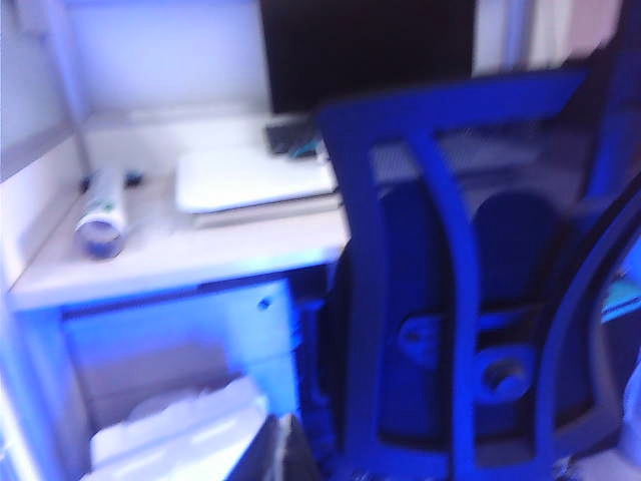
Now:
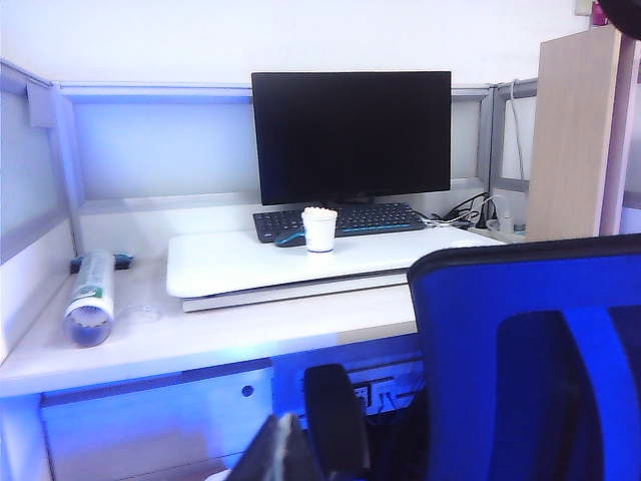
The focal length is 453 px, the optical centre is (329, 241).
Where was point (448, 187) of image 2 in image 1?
hidden
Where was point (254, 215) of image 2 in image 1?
[264, 129]
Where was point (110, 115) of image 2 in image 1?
[106, 21]
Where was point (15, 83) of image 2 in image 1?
out of view
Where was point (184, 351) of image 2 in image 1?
[199, 264]
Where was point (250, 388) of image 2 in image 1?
[268, 300]
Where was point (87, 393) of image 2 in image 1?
[108, 306]
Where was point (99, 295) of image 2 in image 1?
[108, 210]
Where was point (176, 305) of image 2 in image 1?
[188, 221]
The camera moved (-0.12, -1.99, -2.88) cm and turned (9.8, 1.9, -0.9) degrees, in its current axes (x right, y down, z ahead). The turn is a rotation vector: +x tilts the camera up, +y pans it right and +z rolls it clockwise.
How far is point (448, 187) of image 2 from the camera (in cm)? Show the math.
In image 1: hidden, so can't triangulate
Depth ≈ 126.2 cm
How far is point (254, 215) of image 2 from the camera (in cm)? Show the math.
In image 1: (264, 129)
Lens distortion: small
Without the rotation = (264, 129) rotated by (-9.8, -1.9, 0.9) degrees = (252, 207)
Parallax in y = 207 - 215 = -8 px, too small to triangulate
Depth ≈ 128.7 cm
